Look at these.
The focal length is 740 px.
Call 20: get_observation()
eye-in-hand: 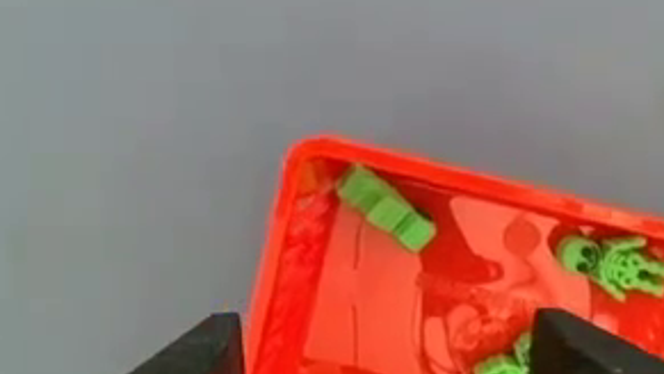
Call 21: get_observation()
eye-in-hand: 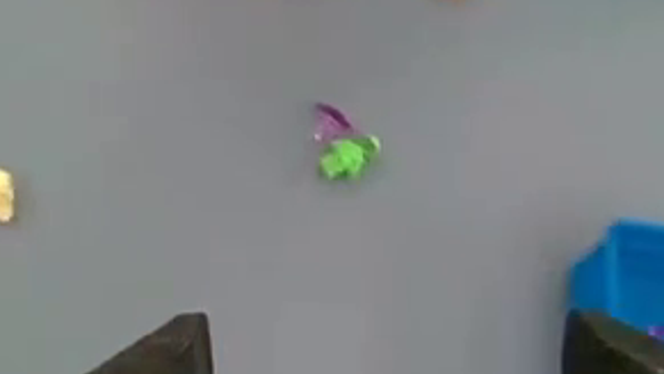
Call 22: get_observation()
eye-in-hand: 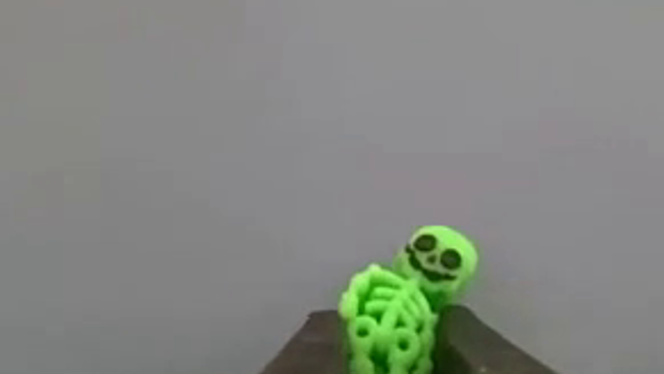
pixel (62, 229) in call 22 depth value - 12.0 centimeters.
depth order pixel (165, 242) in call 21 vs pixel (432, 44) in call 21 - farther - Pixel (432, 44) in call 21.
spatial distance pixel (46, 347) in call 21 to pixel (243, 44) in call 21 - 19.0 centimeters.
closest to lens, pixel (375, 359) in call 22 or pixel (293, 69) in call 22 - Pixel (375, 359) in call 22.
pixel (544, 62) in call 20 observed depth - 22.6 centimeters.
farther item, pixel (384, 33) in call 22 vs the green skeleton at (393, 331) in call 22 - Pixel (384, 33) in call 22.
